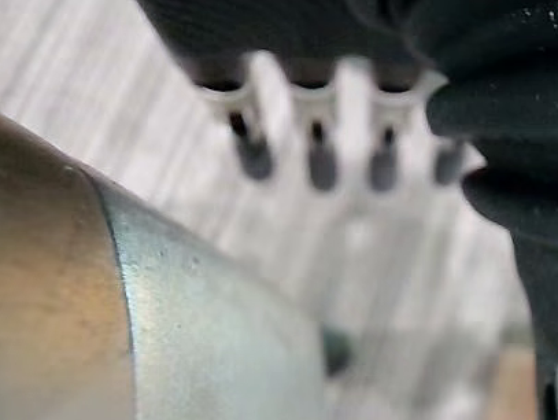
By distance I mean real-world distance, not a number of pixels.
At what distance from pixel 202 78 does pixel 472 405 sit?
1.670 ft

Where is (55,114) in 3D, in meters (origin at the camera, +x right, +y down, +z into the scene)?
(-0.251, -0.104, 0.536)

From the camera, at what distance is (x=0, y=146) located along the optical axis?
9.4 centimetres

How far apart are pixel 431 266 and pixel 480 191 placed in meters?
0.464

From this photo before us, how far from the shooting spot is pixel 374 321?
0.486m

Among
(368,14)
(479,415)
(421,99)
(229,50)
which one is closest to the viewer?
(368,14)

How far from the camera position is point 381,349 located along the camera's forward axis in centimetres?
47.8

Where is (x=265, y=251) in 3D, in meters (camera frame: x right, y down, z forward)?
(-0.015, 0.051, 0.503)

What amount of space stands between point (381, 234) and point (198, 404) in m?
0.427

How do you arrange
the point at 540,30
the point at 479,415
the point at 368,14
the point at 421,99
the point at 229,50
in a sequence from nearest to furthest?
the point at 540,30 < the point at 368,14 < the point at 229,50 < the point at 421,99 < the point at 479,415

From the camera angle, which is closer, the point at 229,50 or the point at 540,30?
the point at 540,30

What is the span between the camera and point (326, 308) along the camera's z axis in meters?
0.488

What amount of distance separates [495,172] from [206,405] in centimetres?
9.7

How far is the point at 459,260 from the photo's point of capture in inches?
19.92

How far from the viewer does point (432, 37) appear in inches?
2.57

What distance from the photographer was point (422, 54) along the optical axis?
0.232 feet

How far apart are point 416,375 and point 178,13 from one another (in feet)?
1.593

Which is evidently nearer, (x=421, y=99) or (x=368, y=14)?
(x=368, y=14)

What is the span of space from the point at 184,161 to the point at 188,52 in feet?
1.406

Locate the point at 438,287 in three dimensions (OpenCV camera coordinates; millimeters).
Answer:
(201, 97, 497)

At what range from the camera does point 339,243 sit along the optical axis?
0.508 meters

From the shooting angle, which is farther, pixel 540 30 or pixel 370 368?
pixel 370 368

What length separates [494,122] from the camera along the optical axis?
0.059m
